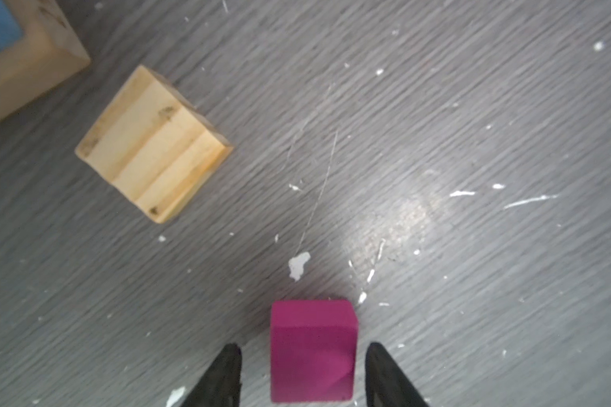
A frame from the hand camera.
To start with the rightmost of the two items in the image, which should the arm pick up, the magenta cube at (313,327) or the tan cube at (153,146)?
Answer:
the magenta cube
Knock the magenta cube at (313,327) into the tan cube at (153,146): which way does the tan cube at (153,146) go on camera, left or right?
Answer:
left
